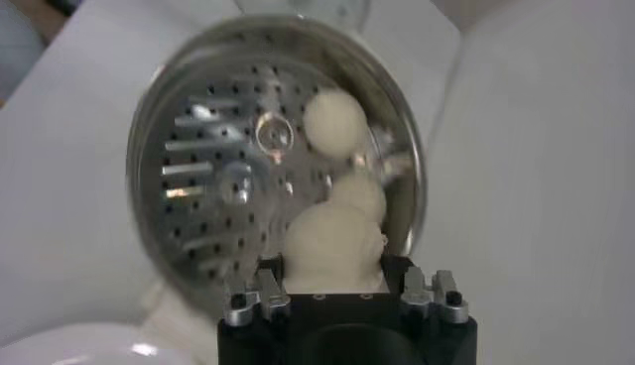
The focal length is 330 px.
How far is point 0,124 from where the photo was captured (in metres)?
0.374

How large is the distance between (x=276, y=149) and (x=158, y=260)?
16.5cm

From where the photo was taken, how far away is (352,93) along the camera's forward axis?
391 mm

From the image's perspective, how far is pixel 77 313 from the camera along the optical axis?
0.389m

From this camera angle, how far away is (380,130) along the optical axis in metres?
0.392

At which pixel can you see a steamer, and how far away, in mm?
(213, 134), 338 mm

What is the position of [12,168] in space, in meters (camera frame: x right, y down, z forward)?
(-0.356, -0.024, 0.374)

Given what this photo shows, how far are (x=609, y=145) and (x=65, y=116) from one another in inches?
27.29

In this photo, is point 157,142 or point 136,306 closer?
point 157,142

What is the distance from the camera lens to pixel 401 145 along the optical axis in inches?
14.98

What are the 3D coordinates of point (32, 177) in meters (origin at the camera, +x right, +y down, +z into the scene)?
(-0.339, -0.014, 0.381)

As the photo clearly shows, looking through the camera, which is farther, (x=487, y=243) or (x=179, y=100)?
(x=487, y=243)

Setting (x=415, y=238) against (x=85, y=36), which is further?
(x=85, y=36)

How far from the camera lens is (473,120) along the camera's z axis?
631 millimetres

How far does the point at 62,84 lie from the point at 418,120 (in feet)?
1.921

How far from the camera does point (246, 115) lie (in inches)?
14.03

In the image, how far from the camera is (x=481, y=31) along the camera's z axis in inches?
29.23

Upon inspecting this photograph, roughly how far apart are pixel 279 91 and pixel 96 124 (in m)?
0.245

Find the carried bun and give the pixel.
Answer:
(332, 248)
